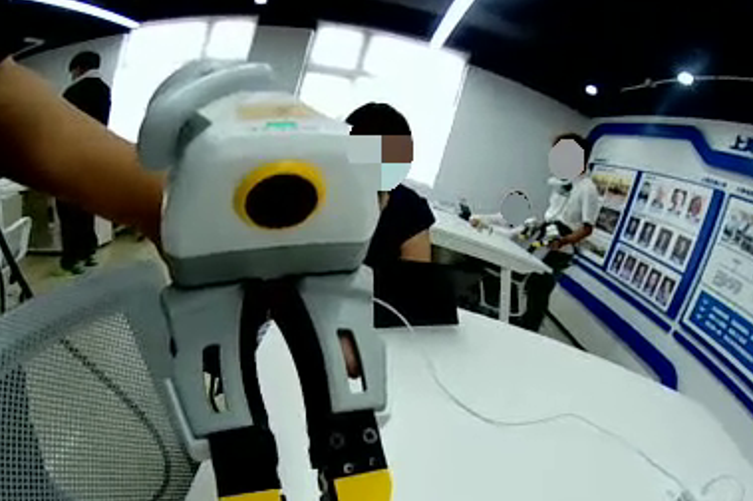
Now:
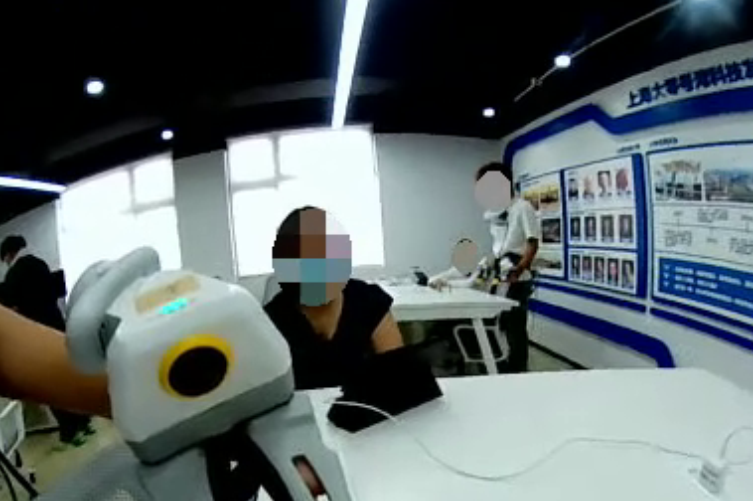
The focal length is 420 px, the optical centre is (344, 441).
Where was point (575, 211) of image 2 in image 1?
[637, 212]
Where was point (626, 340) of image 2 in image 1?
[639, 348]
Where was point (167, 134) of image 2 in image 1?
out of view
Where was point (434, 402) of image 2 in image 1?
[449, 328]
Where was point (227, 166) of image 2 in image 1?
[310, 45]
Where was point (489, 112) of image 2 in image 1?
[592, 89]
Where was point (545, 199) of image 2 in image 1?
[613, 189]
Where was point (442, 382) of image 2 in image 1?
[461, 312]
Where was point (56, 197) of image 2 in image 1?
[126, 32]
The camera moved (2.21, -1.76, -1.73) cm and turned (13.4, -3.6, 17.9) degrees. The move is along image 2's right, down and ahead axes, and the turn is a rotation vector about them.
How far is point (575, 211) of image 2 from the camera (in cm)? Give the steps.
Same point in image 1: (637, 212)
Lens distortion: too large to triangulate
Estimated depth ≈ 279.6 cm
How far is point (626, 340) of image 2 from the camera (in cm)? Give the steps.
Same point in image 1: (639, 348)
Lens distortion: too large to triangulate
Estimated depth ≈ 257.2 cm
